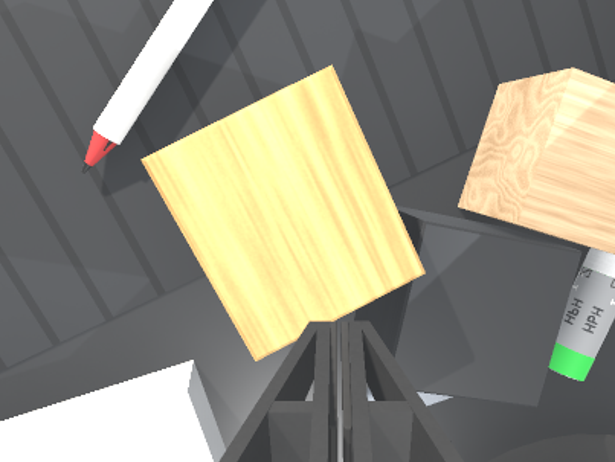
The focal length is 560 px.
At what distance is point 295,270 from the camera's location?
136 millimetres

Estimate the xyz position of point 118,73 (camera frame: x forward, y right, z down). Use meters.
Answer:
(0.187, -0.061, -0.050)

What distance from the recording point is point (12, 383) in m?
0.199

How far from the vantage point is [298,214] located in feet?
0.438

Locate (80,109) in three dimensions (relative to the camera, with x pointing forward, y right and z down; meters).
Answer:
(0.188, -0.073, -0.039)

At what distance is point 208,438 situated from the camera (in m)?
0.187

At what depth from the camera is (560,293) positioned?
0.164 m

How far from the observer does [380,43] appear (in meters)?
0.196

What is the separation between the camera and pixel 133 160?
7.56 inches

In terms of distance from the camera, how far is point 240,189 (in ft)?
0.430

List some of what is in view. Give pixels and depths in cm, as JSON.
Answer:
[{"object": "block", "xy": [287, 212], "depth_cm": 13.3}, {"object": "pen", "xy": [167, 41], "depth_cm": 17.9}, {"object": "cube", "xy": [580, 160], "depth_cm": 16.3}, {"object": "battery", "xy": [591, 311], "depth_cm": 20.4}]
